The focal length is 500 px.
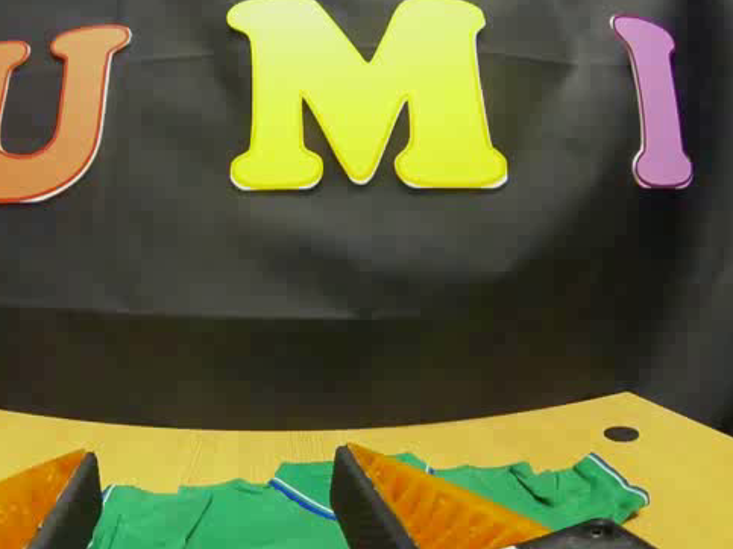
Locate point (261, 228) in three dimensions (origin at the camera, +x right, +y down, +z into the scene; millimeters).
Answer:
(-121, -62, 555)

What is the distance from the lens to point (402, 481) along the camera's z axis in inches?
5.00

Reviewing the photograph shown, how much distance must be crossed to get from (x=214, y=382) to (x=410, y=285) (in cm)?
27.0

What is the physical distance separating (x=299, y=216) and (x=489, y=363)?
323mm

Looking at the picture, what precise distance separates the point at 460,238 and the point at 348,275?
5.77 inches

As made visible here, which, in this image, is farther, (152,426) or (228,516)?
(152,426)

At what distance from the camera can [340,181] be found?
574 millimetres

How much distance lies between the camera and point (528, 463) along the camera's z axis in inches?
19.28

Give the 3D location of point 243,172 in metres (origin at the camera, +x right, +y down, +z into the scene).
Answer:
(-0.144, -0.140, 0.557)

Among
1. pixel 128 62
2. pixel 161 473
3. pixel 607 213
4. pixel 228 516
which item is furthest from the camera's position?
pixel 607 213

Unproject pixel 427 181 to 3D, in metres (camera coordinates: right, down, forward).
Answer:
(0.078, -0.126, 0.580)

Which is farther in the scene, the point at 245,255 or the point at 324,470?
the point at 245,255

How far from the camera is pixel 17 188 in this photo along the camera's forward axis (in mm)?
489

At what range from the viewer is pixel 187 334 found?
536mm

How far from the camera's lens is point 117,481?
0.401 meters

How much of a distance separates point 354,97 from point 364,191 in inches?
5.40

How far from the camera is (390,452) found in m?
0.533

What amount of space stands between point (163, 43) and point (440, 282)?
0.505 m

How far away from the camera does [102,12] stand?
521mm

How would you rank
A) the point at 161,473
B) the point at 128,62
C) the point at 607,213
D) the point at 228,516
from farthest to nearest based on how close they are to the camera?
the point at 607,213 → the point at 128,62 → the point at 161,473 → the point at 228,516

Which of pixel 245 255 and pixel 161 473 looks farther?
pixel 245 255

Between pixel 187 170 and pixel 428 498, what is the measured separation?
1.737ft

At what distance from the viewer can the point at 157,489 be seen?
0.403 meters
